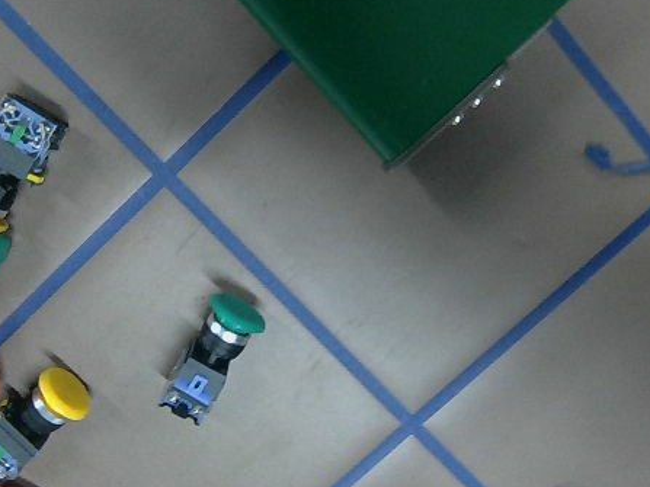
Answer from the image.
**Could you figure out which of pixel x=0, y=28 and pixel x=463, y=391 is farther away?**
pixel x=463, y=391

**Which of pixel x=431, y=28 and pixel x=537, y=150 is at the greater distance from the camera?**
pixel x=537, y=150

**Does pixel x=53, y=353 lie beyond 20 cm of the camera? (Y/N)**
Y

